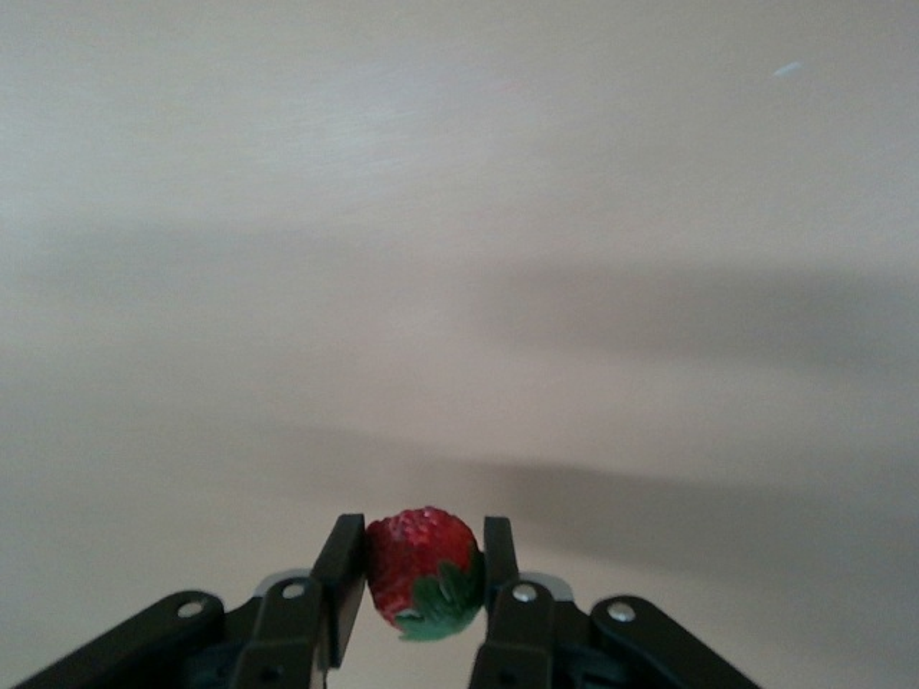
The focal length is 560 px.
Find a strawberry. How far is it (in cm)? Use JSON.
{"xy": [421, 569], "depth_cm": 13.7}
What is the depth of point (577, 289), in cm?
19.5
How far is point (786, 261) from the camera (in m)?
0.180
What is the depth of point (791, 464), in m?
0.193
